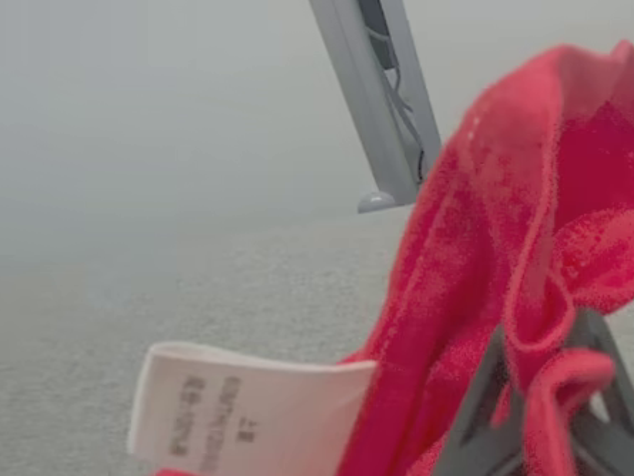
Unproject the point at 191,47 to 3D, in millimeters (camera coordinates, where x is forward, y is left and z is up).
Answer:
(661, 100, 161)

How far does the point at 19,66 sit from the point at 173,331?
0.450 metres

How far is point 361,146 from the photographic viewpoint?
26.83 inches

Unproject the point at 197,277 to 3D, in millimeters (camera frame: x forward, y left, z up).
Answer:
(376, 55, -19)

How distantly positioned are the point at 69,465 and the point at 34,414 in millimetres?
46

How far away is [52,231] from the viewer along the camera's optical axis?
785 millimetres

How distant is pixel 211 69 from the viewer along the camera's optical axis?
668 mm

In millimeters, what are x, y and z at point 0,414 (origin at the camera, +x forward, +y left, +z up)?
(316, 118, -69)

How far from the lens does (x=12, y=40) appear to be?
68.9cm

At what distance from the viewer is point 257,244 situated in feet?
1.290

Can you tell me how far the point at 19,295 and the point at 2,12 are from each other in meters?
0.344

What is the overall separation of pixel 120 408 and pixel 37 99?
48.9 cm

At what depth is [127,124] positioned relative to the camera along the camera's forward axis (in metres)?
0.711

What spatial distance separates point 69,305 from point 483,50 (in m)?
0.392

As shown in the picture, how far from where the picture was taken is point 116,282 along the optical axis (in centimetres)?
40.0

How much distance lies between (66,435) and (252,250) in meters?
0.132

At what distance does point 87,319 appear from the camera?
1.215 feet

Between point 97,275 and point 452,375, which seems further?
point 97,275

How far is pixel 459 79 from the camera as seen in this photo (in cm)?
63.2
